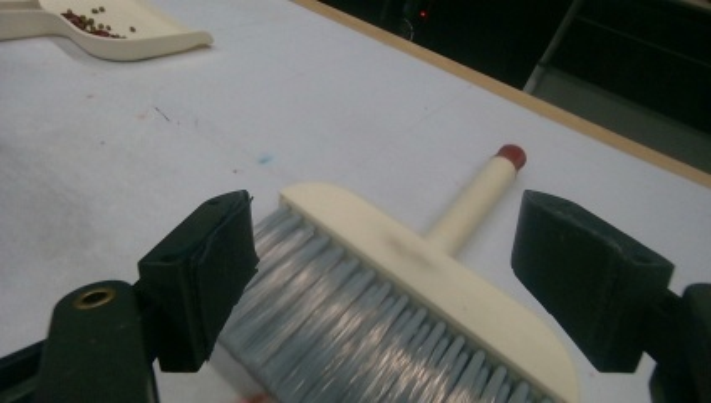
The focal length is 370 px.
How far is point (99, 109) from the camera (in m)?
0.251
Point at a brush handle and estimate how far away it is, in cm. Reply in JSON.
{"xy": [455, 225], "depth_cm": 20.9}
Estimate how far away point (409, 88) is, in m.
0.371
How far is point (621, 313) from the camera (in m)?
0.067
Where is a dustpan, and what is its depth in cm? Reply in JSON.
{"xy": [136, 22], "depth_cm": 36.1}
